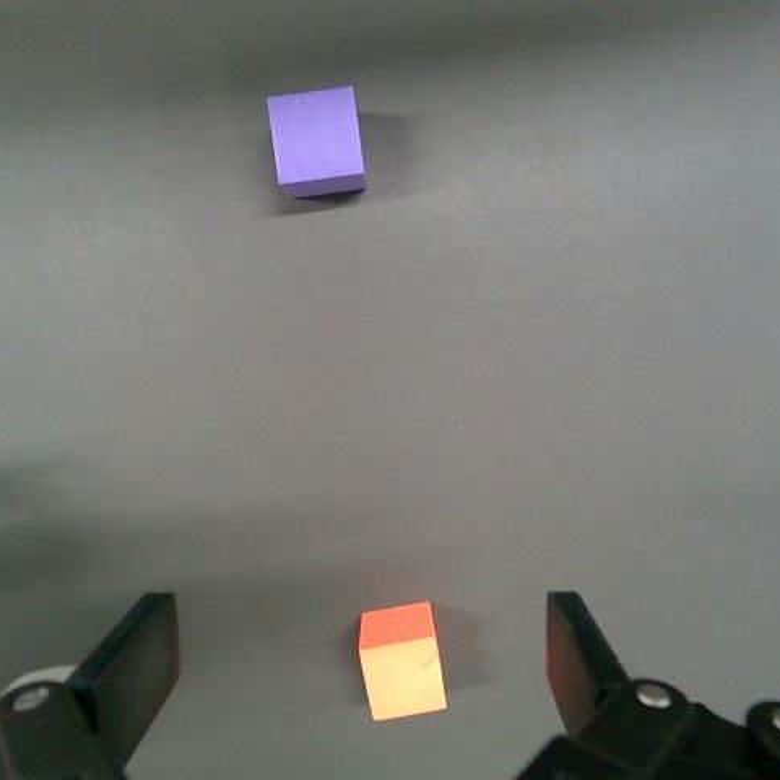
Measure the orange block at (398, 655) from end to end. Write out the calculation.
Actual size ≈ 8.6 cm
Edge pixels: (391, 607), (409, 716)
Apparent size = √((409 - 391)² + (716 - 607)²) = 110 px
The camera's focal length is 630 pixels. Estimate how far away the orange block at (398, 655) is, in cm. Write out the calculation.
Distance = focal length × actual size / apparent size = 630 × 8.6 / 110 = 49.3 cm
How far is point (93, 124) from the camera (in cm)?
49.5
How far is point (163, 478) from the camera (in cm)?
53.5
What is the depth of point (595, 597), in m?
0.55
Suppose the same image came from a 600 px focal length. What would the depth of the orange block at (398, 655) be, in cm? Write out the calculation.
Distance = focal length × actual size / apparent size = 600 × 8.6 / 110 = 46.9 cm
